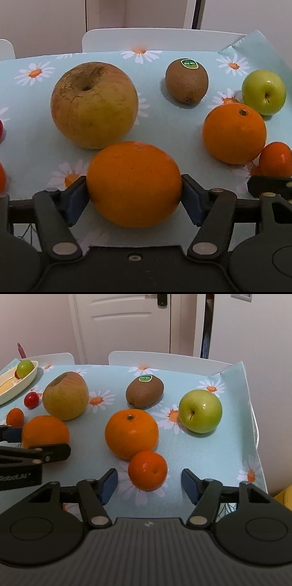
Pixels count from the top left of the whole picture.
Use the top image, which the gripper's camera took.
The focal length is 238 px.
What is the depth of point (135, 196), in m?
0.118
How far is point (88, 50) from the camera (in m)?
0.324
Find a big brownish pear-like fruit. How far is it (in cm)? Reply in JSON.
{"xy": [95, 105], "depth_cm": 16.2}
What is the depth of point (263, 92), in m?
0.226
